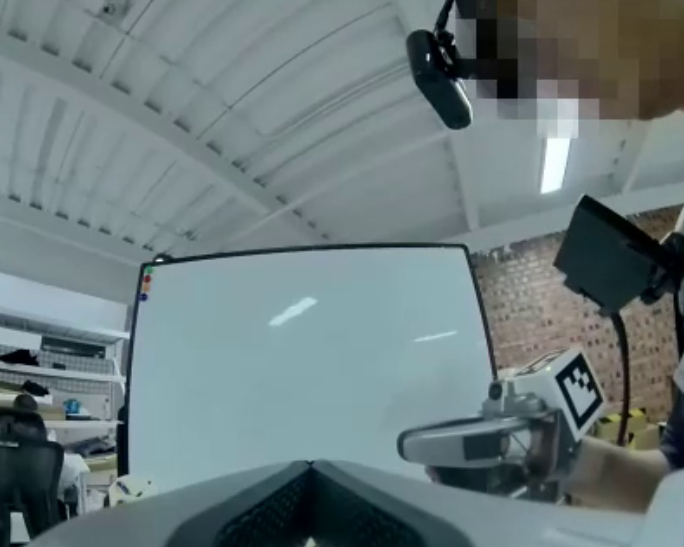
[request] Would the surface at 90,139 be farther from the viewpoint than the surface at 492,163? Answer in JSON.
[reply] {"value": false}
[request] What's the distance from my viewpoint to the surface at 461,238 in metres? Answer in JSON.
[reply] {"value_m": 2.68}
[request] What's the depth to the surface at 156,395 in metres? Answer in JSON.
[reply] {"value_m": 0.60}
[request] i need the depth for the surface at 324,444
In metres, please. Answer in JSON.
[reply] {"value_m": 0.61}
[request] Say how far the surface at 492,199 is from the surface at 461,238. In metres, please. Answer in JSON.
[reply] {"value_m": 0.48}
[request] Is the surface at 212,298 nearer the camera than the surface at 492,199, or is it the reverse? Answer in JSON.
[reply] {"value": "surface at 212,298"}
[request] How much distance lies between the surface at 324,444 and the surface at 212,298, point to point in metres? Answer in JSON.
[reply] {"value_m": 0.55}
